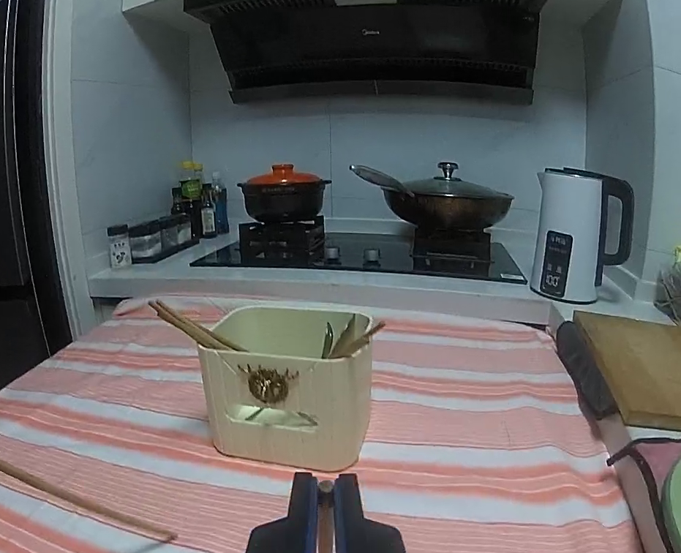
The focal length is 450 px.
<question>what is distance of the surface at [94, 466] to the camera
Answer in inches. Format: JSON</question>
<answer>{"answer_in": 15.8}</answer>
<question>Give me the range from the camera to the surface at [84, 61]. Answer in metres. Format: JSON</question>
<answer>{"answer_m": 0.892}</answer>
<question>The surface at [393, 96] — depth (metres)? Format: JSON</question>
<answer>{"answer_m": 1.289}</answer>
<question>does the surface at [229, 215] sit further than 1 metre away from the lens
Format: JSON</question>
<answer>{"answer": true}</answer>
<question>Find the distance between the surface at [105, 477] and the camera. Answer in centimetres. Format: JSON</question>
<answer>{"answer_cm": 38.7}</answer>
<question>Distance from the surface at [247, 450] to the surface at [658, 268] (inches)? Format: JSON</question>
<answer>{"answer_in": 34.5}</answer>
